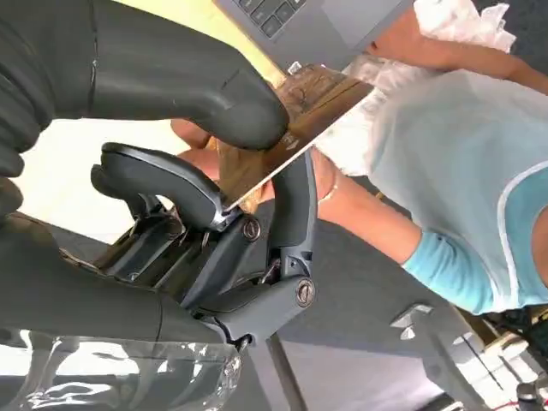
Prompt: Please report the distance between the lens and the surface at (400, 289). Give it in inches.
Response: 112.5

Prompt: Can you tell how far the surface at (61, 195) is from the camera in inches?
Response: 18.7

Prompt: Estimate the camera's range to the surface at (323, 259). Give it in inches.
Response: 87.1

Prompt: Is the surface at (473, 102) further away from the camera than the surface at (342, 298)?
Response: No.

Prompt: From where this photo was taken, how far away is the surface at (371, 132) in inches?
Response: 31.4

